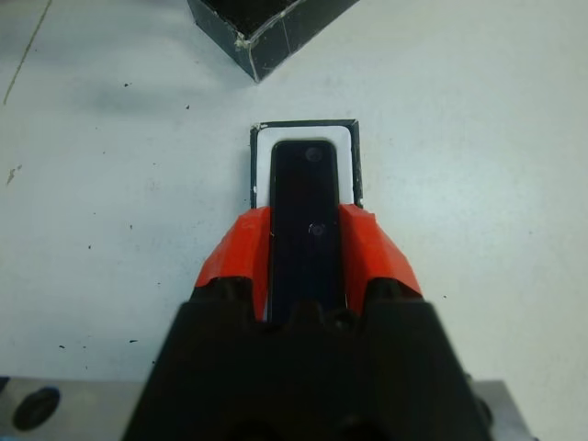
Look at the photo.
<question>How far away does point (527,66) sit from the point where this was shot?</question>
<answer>0.146 metres</answer>
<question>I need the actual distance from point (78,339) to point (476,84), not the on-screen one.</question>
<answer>0.239 metres</answer>
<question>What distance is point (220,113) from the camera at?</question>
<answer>0.144 metres</answer>
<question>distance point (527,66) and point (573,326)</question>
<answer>0.137 metres</answer>
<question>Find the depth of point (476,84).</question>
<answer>0.145 metres</answer>
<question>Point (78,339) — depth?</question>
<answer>0.129 metres</answer>
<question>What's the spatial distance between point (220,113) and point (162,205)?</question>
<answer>0.057 metres</answer>
